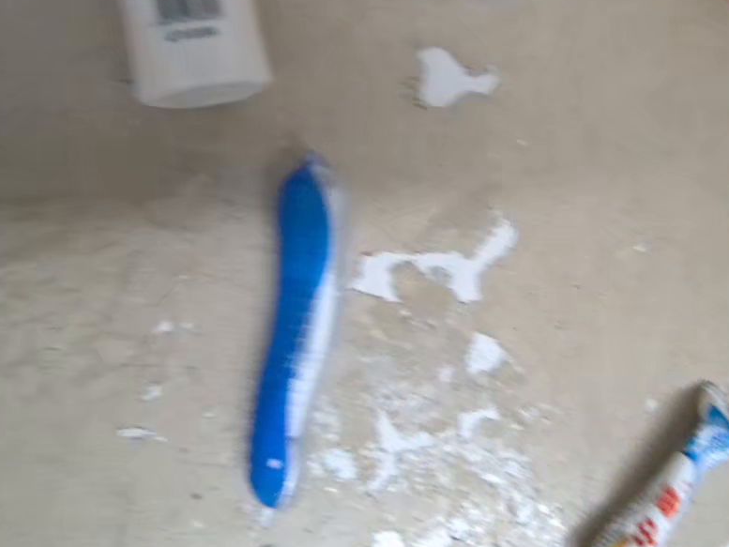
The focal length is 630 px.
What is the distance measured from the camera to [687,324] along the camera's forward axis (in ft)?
0.811

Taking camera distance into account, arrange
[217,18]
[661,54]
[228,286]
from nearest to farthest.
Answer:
[217,18]
[228,286]
[661,54]

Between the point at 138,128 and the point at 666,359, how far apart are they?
0.213 metres

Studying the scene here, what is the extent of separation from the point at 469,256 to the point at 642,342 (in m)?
0.080

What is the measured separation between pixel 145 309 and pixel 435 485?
0.115m

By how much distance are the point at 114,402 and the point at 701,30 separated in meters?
0.259

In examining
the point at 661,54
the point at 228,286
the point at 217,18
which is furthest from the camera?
the point at 661,54

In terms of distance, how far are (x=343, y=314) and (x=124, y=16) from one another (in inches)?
4.38

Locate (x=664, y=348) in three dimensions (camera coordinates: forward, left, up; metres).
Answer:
(0.246, -0.124, -0.029)

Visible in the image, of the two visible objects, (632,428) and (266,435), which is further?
(632,428)

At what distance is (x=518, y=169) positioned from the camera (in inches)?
9.27

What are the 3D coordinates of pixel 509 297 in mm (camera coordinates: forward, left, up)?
(236, -57, -8)

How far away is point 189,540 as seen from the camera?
0.727 feet

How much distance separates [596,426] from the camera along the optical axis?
24.2 centimetres

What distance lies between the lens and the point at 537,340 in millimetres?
238

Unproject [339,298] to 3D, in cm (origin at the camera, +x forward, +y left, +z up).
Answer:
(22.7, 0.7, -0.8)

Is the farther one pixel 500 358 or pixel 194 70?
pixel 500 358

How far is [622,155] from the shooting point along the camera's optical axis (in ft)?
0.793

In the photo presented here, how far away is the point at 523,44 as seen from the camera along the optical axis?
0.235 m

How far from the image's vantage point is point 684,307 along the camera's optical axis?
0.247 meters

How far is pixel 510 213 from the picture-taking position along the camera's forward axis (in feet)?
0.772

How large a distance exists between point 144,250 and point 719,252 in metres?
0.222
